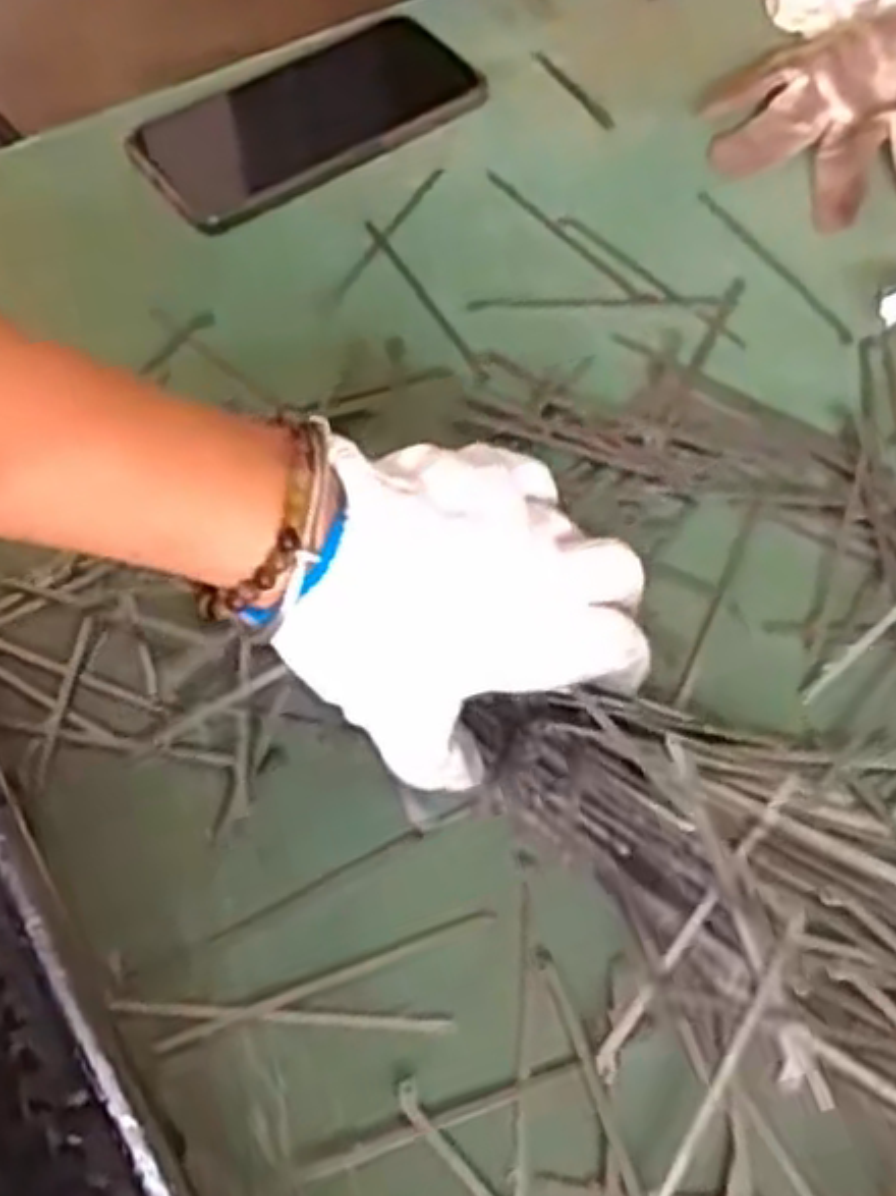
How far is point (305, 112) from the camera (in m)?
0.626
